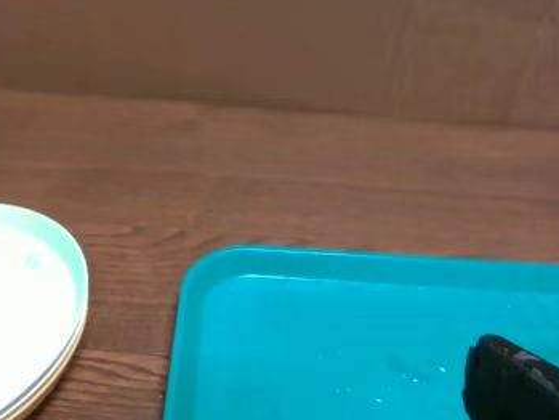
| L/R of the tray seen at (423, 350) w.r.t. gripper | Right. |
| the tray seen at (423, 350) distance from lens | 12.1 in. |
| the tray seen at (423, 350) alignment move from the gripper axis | Right: 4.9 in; down: 6.2 in. |
